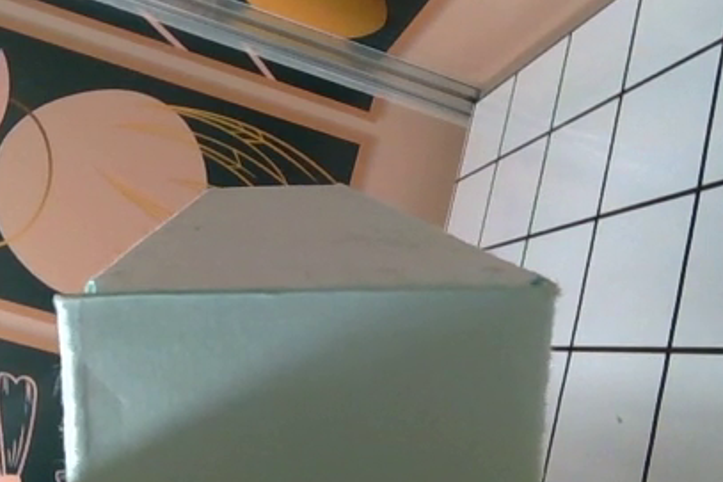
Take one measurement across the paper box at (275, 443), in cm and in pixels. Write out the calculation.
Real span ≈ 4.4 cm
Endpoints: (68, 443), (537, 443)
Span in the image = 537 − 68 = 469 px
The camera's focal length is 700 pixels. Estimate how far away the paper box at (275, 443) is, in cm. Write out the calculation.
Depth = focal length × real span / span in the image = 700 × 4.4 / 469 = 6.6 cm
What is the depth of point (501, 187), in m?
0.70
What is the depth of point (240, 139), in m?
0.87
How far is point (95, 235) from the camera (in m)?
0.83
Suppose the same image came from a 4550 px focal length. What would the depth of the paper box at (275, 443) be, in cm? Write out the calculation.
Depth = focal length × real span / span in the image = 4550 × 4.4 / 469 = 42.7 cm
